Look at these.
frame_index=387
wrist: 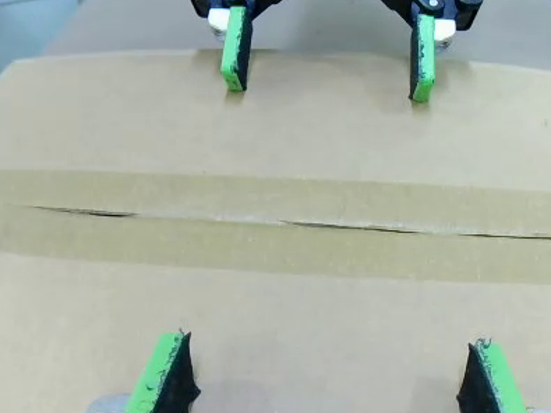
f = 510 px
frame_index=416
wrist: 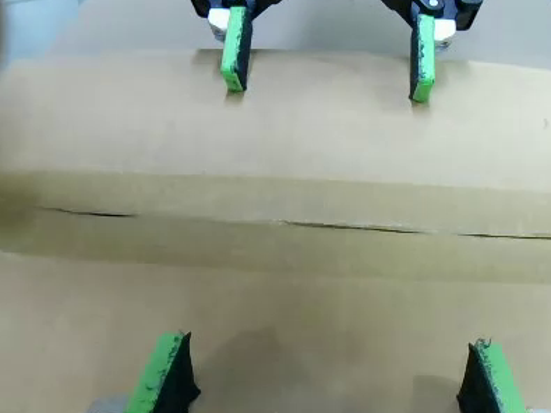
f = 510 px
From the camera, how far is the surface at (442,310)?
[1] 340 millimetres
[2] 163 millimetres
2
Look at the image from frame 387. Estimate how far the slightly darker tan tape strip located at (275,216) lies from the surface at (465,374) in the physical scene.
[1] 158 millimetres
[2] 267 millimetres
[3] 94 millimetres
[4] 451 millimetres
3
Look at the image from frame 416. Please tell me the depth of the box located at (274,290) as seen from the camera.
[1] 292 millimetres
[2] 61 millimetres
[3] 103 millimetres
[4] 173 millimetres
4
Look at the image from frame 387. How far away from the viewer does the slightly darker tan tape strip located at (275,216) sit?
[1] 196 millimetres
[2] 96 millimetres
1
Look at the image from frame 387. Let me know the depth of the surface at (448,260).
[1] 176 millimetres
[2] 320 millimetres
1
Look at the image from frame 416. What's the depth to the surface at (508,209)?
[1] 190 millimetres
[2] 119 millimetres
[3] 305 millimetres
1
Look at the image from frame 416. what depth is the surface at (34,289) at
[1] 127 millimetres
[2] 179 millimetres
2
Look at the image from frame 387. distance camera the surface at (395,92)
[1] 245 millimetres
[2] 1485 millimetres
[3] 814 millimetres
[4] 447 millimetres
1
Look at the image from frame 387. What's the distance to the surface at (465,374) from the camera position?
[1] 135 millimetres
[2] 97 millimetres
1
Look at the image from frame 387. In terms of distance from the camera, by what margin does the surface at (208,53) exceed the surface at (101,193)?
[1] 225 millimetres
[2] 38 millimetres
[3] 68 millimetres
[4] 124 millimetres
3
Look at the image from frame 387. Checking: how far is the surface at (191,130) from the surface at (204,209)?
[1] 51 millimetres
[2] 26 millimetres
1
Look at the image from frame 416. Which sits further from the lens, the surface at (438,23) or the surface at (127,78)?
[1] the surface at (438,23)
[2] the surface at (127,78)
2
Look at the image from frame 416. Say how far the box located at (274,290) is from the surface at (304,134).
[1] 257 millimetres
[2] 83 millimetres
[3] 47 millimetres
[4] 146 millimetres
2
